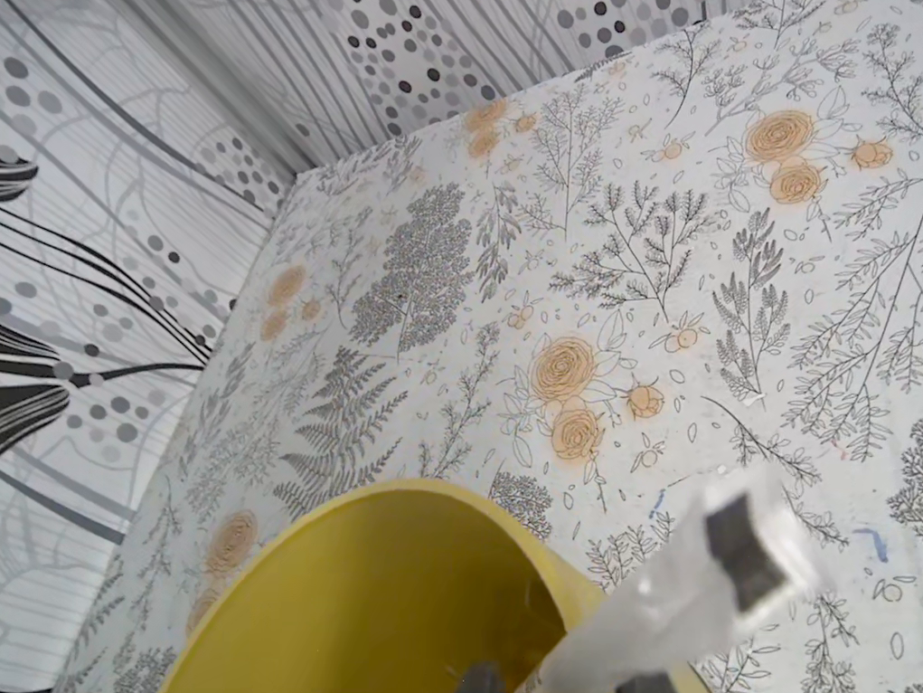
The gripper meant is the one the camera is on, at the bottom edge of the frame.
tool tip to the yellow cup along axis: 1.9 in
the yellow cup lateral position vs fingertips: left 2.1 in
